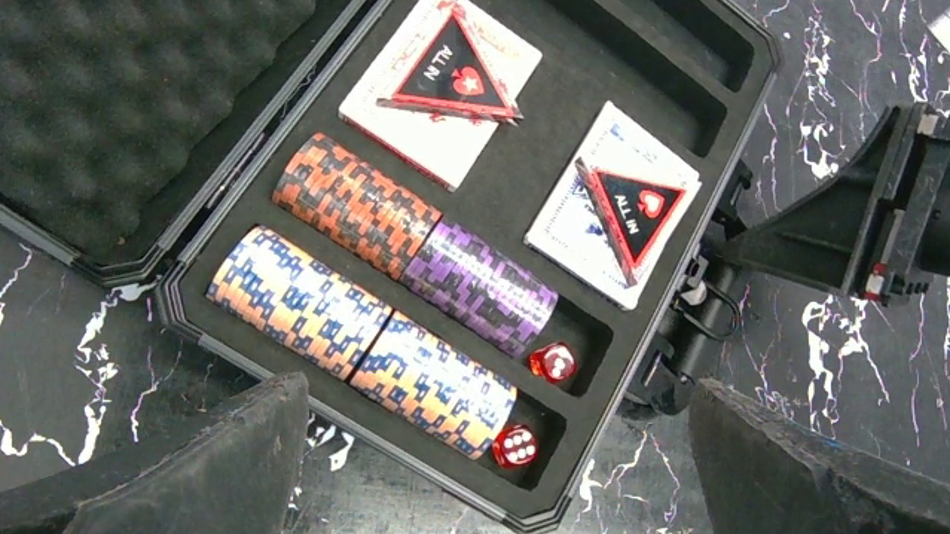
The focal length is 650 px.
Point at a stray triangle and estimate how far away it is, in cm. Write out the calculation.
Location: (449, 85)
Edge pixels: (423, 55), (513, 119)
Apparent size = sqrt((513 - 423)^2 + (119 - 55)^2) = 110 px
Physical size ≈ 5.3 cm
Depth = focal length * physical size / apparent size = 650 * 5.3 / 110 = 31.3 cm
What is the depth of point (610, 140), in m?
0.34
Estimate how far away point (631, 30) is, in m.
0.36
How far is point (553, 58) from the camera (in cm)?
34.1
